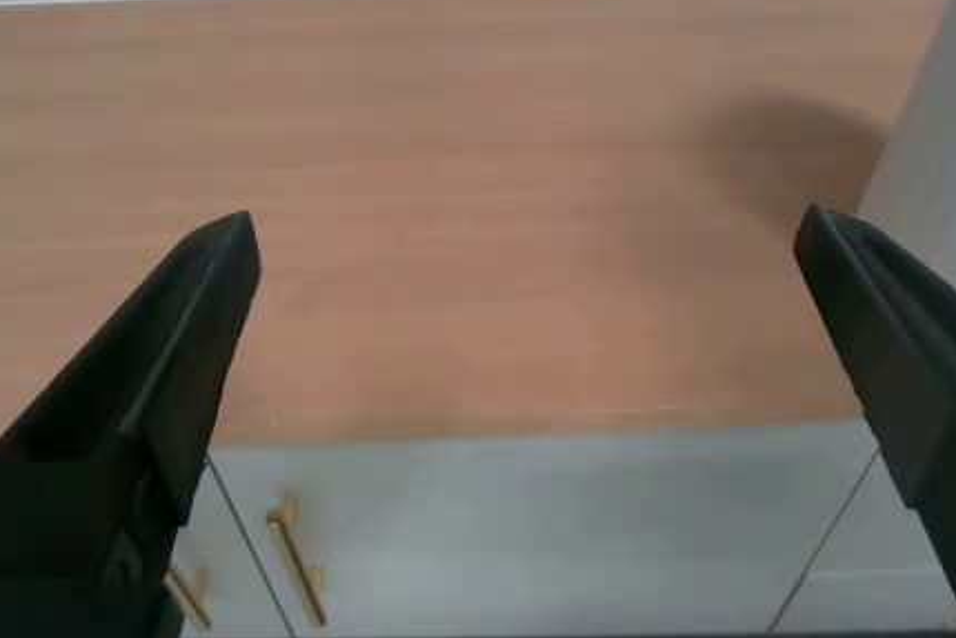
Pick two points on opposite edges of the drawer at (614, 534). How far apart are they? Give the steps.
Actual span ≈ 38.4 cm
Edges: (258, 550), (827, 525)
Span in the image = sqrt((827 - 258)^2 + (550 - 525)^2) = 570 px
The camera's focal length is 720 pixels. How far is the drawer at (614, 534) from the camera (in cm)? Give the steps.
Depth = focal length * actual span / span in the image = 720 * 38.4 / 570 = 48.5 cm
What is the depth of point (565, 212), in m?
0.494
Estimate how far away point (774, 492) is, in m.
0.450
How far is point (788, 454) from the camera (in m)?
0.417
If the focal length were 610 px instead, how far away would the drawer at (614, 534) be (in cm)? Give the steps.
Depth = focal length * actual span / span in the image = 610 * 38.4 / 570 = 41.1 cm
